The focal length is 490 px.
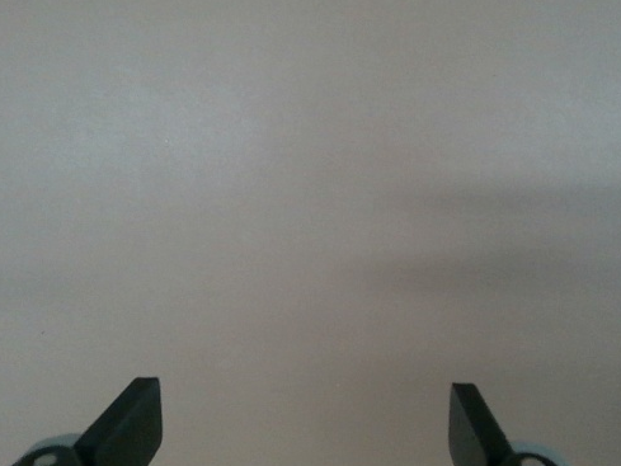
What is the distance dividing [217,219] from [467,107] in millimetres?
314

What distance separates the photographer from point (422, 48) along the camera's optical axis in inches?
21.32

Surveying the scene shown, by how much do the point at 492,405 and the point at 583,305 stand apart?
0.166m

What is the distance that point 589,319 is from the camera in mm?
581

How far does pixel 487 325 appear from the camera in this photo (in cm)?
58.5

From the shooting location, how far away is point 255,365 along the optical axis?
599 millimetres

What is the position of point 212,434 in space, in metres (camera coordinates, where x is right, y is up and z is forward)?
(-0.119, -0.248, 0.614)

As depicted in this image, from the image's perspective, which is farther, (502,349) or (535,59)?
(502,349)

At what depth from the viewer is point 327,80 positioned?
0.549 metres

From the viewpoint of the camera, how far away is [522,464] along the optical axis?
103 mm

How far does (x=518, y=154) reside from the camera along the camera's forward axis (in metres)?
0.554

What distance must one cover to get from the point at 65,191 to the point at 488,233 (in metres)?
0.491

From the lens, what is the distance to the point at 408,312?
0.585 m

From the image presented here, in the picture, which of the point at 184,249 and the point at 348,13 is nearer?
the point at 348,13

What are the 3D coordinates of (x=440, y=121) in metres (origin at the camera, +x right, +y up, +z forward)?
(0.148, 0.128, 0.552)

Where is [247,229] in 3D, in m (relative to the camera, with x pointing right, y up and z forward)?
(-0.073, 0.005, 0.576)

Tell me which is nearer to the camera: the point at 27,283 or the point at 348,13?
the point at 348,13

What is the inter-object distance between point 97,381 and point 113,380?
2.0cm

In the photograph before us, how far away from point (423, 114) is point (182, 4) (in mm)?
294

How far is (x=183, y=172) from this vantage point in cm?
56.8

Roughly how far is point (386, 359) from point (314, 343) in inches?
3.55
